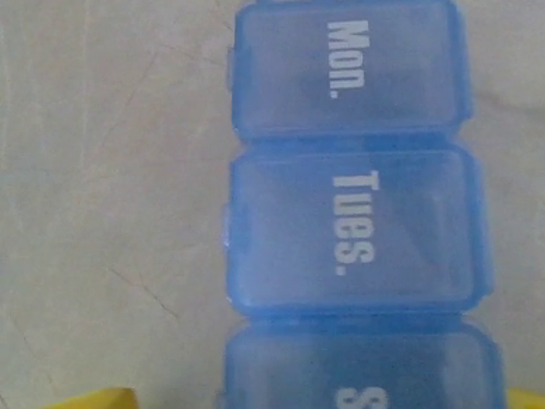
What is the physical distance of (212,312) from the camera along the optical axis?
10.6 cm

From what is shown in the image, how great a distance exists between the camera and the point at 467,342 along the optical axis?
75mm

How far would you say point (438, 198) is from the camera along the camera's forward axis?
83 millimetres

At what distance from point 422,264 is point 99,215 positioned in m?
0.068

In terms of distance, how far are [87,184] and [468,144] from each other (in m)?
0.079

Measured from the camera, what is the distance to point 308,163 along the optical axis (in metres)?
0.089

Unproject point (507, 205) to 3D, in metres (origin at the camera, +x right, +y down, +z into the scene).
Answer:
(0.046, 0.000, 0.105)

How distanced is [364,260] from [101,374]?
5.6cm

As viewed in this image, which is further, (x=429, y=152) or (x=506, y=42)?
(x=506, y=42)

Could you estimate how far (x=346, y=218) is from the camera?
0.084 metres

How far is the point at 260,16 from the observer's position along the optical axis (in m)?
0.098

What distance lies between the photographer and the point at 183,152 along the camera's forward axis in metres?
0.117

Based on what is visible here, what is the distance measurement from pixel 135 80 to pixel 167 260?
0.138 feet

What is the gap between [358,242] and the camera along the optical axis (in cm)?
8.3

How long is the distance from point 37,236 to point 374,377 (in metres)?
0.076

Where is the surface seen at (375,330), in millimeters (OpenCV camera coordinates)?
(15, 18, 79)

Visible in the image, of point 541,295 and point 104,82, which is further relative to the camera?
point 104,82

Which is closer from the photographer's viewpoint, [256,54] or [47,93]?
[256,54]

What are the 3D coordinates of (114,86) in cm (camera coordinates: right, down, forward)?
(-3.5, -2.6, 12.4)

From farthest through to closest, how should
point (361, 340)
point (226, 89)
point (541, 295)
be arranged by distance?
point (226, 89) → point (541, 295) → point (361, 340)

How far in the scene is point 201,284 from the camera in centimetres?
10.8

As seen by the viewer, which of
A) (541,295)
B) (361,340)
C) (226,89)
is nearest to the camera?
(361,340)
